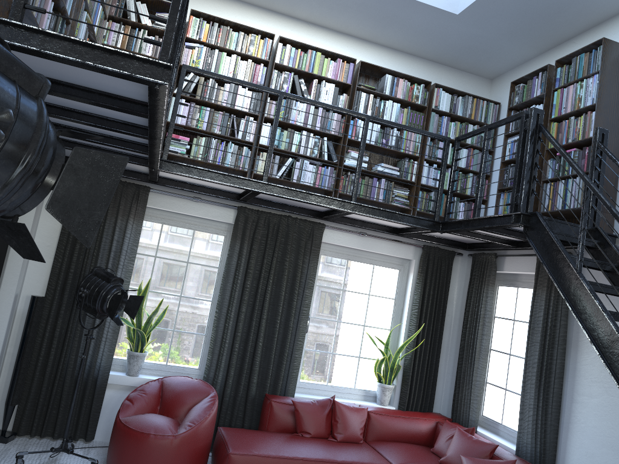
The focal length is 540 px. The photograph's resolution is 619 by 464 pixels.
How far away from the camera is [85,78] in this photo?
257 centimetres

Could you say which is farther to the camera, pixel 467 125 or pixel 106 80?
pixel 467 125

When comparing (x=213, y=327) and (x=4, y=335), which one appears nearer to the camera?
(x=4, y=335)

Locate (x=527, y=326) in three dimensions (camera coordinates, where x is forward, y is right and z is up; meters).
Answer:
(5.22, 2.12, -1.13)

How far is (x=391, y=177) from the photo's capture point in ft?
18.7

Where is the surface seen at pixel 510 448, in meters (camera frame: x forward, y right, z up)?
(4.83, 1.81, -2.15)

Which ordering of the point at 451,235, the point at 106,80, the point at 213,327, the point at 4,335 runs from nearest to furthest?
1. the point at 106,80
2. the point at 4,335
3. the point at 213,327
4. the point at 451,235

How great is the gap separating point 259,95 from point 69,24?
92.8 inches

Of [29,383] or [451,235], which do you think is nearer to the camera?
[29,383]

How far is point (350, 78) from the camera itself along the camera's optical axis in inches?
223

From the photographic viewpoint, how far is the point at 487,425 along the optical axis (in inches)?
215

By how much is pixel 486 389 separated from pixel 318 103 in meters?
3.42

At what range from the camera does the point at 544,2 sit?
15.5 ft

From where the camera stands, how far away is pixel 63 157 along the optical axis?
1081 millimetres

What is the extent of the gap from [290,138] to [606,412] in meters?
3.59

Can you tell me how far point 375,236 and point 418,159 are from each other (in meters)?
0.95

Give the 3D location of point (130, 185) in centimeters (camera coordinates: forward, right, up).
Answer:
(508, -170, 23)

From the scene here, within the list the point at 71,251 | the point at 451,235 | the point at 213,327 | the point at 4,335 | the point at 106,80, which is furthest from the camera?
the point at 451,235

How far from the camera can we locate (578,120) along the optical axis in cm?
454

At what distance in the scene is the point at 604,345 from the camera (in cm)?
314

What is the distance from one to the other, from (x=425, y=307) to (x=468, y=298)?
1.52 feet

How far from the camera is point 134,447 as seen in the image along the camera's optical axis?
415 centimetres

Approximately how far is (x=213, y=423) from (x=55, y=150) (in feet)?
12.9
